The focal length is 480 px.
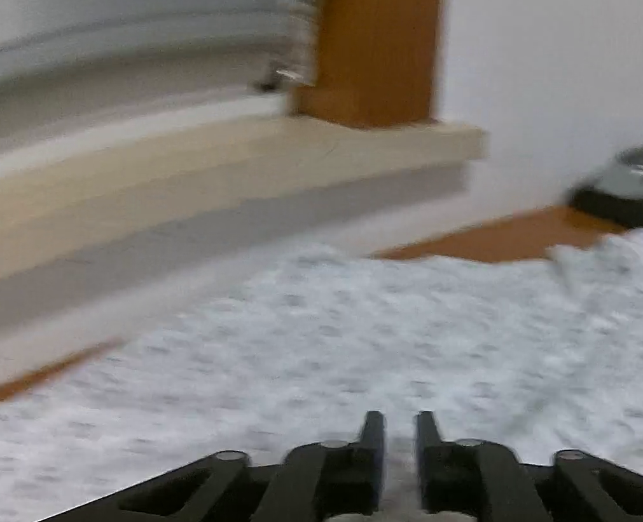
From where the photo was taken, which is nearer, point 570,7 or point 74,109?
point 74,109

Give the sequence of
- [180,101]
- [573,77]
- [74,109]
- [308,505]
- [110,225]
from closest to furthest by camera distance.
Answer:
[308,505]
[110,225]
[74,109]
[180,101]
[573,77]

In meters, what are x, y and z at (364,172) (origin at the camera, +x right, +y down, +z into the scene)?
(0.029, -0.062, 0.331)

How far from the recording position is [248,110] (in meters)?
0.41

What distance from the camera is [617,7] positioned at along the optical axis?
18.71 inches

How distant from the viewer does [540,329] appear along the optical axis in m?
0.29

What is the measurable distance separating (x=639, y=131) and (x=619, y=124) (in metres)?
0.09

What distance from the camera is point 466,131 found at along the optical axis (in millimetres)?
371

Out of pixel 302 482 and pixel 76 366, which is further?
pixel 76 366

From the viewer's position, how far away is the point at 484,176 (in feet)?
1.52

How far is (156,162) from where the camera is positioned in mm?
288

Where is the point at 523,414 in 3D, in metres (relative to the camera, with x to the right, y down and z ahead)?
(0.105, 0.081, 0.225)

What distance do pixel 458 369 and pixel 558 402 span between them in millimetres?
60

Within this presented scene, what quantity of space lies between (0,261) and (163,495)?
202 millimetres

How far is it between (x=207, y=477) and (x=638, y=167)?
69.5cm

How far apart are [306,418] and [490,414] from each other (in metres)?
0.10

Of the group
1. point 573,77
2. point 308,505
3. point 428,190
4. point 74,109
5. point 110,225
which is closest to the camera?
point 308,505

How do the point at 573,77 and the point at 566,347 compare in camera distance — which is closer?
the point at 566,347

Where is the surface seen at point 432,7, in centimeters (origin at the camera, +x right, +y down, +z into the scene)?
(7.8, -20.0, 32.9)

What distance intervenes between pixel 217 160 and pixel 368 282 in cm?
13.3

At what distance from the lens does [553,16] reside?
42.3cm

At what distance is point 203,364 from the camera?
0.889 ft

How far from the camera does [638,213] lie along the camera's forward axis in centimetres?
48.9
